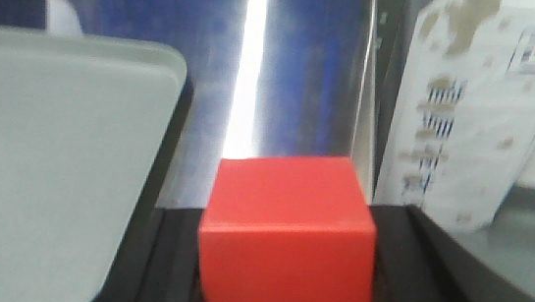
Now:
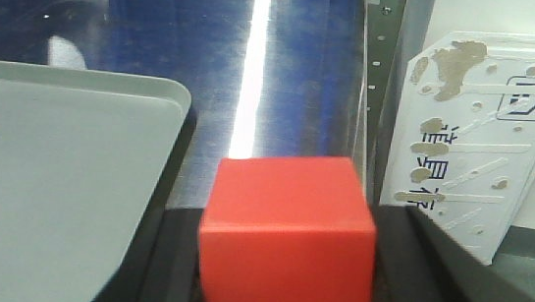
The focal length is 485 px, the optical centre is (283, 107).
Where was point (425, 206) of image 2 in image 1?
[429, 164]
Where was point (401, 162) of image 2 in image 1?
[406, 122]
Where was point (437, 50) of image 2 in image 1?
[448, 4]
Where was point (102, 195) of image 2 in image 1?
[94, 174]
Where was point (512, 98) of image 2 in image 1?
[524, 55]
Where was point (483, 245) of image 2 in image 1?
[484, 203]
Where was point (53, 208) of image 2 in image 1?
[43, 188]
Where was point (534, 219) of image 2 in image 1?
out of view
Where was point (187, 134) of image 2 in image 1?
[183, 106]
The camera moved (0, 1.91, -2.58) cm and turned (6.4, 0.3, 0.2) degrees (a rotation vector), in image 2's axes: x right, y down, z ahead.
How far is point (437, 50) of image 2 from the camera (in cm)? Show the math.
Match in image 1: (448, 4)
Lens distortion: small
Corrected for the turn = (448, 4) rotated by (-6.4, -0.3, -0.2) degrees = (442, 59)
Shift in y = 59 - 50 = 9 px, too small to triangulate
Depth: about 82.2 cm
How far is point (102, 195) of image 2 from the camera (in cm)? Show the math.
Match in image 1: (94, 174)
Lens distortion: small
Corrected for the turn = (94, 174) rotated by (-6.4, -0.3, -0.2) degrees = (87, 231)
Shift in y = 231 - 195 = 36 px
Pixels from centre = 231 - 107 = 124 px
Depth = (focal length * move down - pixels from centre * move ahead) / shift = (485 * 1.91 - 124 * (-2.58)) / 36 = (926.35 - (-319.92)) / 36 = 1246.27 / 36 = 34.6 cm
